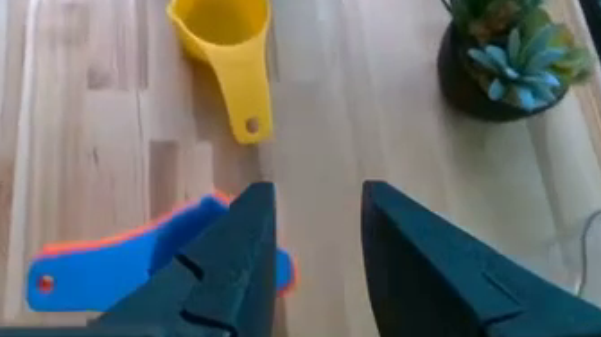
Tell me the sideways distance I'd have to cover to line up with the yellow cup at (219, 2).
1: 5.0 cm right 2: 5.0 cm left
2

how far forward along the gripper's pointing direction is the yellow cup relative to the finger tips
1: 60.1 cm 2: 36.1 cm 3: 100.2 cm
2

